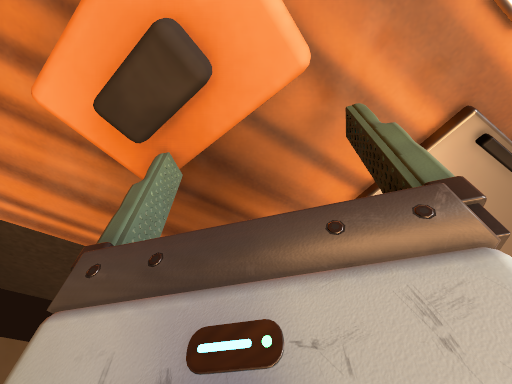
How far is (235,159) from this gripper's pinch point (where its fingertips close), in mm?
44

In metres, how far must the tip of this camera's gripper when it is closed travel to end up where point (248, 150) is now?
0.035

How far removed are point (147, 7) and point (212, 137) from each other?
6.7 cm

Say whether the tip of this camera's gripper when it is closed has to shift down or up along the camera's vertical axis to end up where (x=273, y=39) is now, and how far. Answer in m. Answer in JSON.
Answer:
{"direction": "up", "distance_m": 0.041}

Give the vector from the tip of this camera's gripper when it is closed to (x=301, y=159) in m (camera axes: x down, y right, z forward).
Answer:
(0.004, 0.036, 0.038)

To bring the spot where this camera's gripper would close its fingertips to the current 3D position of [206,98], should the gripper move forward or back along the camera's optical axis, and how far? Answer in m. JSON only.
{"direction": "back", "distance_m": 0.020}

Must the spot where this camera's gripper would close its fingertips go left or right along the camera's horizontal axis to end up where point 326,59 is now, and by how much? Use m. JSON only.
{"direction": "right", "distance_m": 0.042}

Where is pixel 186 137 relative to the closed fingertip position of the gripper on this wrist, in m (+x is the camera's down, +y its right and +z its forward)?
(-0.003, -0.043, -0.004)

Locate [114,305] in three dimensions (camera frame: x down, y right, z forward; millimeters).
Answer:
(29, -36, 59)

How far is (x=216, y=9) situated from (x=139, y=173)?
4.38 inches

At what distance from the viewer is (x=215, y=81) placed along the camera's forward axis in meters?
0.124

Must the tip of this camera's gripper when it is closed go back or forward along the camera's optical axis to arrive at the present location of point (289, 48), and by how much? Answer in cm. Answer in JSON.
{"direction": "back", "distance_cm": 3.7}

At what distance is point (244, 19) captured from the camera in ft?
0.348

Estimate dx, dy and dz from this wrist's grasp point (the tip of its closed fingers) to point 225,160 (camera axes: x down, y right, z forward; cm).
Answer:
(0.5, -2.5, 4.1)

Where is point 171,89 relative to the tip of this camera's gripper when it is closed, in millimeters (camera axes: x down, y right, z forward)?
(-16, -39, -42)

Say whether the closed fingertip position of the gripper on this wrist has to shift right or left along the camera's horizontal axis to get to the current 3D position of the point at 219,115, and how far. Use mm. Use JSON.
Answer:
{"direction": "left", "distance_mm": 21}

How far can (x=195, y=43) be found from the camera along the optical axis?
4.33 inches

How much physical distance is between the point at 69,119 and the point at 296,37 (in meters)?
0.137

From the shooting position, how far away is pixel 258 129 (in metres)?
0.173

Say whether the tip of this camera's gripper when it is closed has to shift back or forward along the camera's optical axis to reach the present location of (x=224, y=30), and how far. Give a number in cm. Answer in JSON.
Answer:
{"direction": "back", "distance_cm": 4.1}
